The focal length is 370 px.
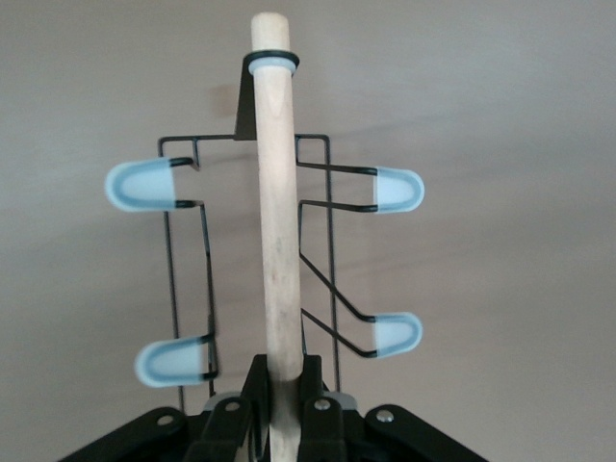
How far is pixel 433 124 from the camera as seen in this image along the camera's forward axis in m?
0.376

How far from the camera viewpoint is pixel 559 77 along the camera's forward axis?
37.0 centimetres

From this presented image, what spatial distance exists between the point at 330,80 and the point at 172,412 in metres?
0.330

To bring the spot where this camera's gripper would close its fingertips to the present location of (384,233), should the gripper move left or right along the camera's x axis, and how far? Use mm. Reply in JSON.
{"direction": "right", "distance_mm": 89}

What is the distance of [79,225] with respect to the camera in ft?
1.267

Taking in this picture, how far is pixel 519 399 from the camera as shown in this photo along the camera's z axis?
0.448 meters

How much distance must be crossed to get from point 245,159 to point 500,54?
0.273m

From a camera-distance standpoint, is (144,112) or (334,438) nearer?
(334,438)

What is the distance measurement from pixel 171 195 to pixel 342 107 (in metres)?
0.256

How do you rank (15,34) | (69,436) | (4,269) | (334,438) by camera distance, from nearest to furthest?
(334,438)
(15,34)
(4,269)
(69,436)

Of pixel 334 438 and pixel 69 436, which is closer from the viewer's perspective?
pixel 334 438

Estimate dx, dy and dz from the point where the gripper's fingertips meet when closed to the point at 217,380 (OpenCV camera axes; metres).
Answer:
(-0.099, 0.106, 0.266)

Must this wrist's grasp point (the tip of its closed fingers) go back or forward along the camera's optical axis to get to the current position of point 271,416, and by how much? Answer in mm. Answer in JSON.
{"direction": "back", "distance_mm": 22}

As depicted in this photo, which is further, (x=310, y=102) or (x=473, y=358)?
(x=473, y=358)

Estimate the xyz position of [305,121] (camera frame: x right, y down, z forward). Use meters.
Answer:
(-0.005, -0.113, 0.372)

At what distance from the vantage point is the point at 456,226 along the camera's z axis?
40.0 cm

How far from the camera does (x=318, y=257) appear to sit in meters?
0.402

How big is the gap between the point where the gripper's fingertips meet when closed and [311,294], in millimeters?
247

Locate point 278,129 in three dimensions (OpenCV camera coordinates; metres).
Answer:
(-0.012, -0.038, 0.135)

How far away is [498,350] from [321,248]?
24.2 centimetres

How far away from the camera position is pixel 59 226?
0.386 m

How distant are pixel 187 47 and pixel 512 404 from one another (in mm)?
538

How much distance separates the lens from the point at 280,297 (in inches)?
5.50

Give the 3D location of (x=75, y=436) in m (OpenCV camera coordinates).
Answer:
(-0.279, 0.239, 0.438)

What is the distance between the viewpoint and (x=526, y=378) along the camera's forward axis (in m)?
0.442

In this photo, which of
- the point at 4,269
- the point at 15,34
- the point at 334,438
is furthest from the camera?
the point at 4,269

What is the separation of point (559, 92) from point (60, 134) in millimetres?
502
